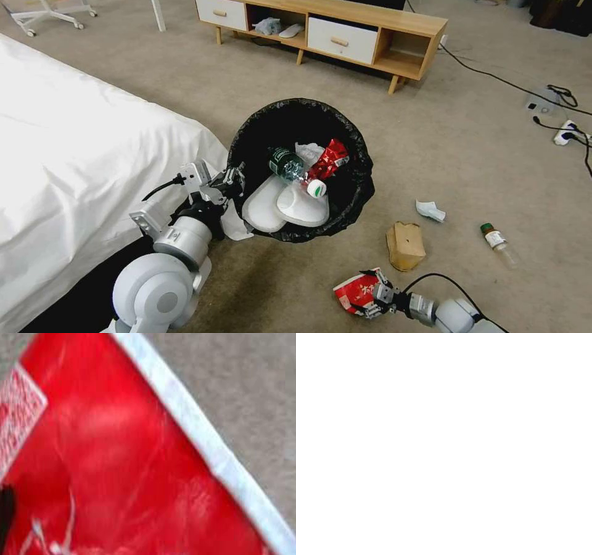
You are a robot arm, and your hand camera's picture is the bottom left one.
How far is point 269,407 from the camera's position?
262 mm

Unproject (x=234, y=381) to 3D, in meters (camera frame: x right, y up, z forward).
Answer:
(0.062, 0.033, 0.262)

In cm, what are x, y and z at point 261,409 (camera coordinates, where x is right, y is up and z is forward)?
(8.1, 1.8, 25.9)

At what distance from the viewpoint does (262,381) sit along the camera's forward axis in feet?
0.897

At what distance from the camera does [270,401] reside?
0.874ft

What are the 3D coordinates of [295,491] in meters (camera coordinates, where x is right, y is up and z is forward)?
(0.097, -0.024, 0.233)

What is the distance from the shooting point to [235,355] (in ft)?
0.905

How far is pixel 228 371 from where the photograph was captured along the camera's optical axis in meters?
0.264

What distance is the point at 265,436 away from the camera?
0.809 ft

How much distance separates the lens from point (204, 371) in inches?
10.03

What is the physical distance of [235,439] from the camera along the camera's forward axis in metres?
0.235

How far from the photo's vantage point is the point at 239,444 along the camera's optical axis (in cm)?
23.4
